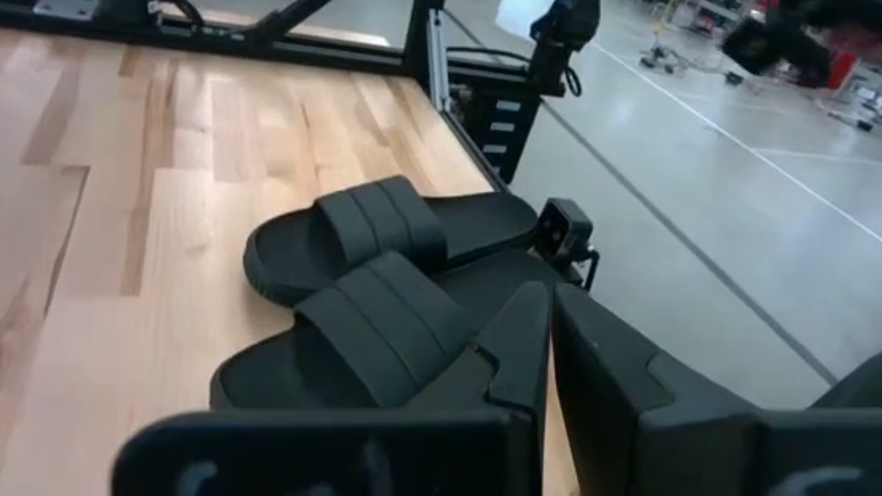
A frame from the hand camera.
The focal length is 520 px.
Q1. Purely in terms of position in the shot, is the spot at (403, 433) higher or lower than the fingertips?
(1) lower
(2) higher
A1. (1)

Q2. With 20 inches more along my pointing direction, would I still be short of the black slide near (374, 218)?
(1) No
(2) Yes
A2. (1)

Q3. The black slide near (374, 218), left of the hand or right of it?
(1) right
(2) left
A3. (2)

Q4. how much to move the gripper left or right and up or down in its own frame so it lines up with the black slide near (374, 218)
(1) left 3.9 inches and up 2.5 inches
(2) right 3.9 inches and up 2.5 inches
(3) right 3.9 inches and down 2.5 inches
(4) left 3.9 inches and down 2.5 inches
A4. (4)

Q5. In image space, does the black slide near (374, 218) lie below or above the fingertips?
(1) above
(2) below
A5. (1)

